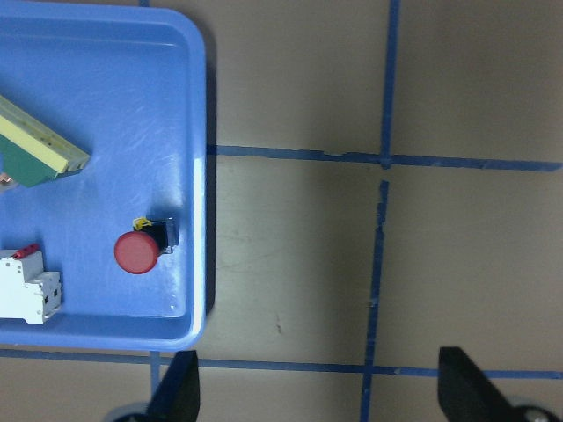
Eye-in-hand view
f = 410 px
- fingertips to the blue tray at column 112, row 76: left 183 mm, then up 162 mm, then forward 257 mm
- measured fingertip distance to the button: 242 mm
